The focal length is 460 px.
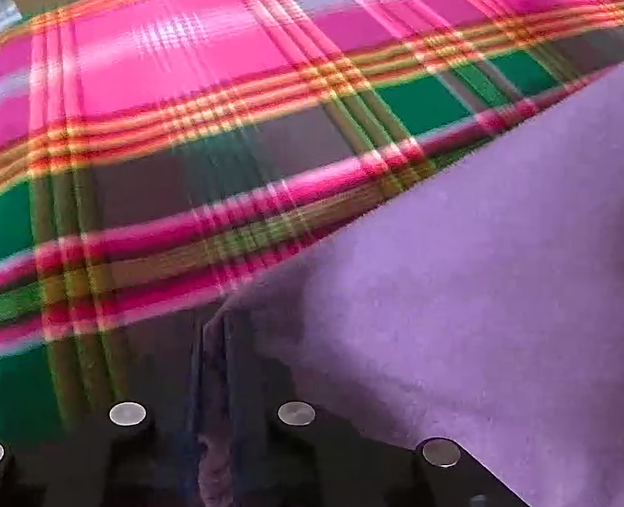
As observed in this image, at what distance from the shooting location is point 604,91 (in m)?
0.182

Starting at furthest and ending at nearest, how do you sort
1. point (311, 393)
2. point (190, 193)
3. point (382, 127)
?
point (382, 127) > point (190, 193) > point (311, 393)

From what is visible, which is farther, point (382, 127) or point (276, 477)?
point (382, 127)

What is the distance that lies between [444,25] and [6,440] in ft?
0.989

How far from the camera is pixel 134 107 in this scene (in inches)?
7.89

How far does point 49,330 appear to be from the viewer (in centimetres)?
14.0

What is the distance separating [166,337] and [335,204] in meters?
0.081

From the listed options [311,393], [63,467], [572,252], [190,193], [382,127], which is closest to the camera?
[63,467]

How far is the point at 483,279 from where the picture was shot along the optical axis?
14.3 centimetres

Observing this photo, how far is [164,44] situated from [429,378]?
215 mm

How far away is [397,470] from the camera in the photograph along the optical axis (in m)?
0.073

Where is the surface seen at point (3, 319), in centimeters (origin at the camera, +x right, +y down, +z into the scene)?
(-10.9, 2.7, 13.8)

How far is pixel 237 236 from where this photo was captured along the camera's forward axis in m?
0.171

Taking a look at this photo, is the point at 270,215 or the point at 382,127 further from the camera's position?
the point at 382,127

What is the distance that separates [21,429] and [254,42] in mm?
217

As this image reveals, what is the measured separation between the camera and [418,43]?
23.9cm

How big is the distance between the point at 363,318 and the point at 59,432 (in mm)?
101

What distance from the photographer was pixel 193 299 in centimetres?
15.6

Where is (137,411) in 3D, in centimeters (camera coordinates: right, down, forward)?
(-3.0, 2.9, 7.5)

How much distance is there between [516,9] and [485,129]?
13.9 cm

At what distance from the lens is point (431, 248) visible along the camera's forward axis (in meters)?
0.143

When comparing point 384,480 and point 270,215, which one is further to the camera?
point 270,215

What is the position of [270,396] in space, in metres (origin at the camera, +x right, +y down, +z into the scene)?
(-0.007, 0.028, 0.085)
